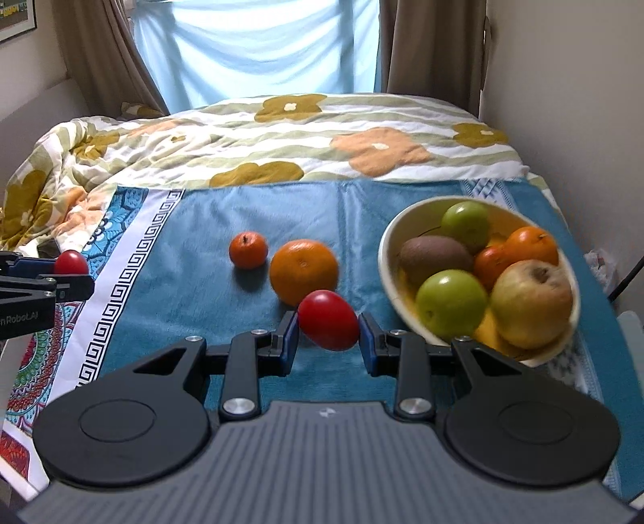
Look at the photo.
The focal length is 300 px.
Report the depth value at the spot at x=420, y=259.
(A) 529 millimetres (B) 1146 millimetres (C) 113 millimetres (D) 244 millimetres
D
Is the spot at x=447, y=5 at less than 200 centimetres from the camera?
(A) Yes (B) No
A
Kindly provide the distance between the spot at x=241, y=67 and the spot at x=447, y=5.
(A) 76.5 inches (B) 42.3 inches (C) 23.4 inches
B
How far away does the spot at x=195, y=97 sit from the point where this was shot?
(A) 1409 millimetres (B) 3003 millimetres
A
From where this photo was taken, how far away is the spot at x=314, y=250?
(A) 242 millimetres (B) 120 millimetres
A
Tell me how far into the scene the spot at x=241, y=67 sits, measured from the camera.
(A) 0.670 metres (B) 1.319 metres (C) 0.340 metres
B
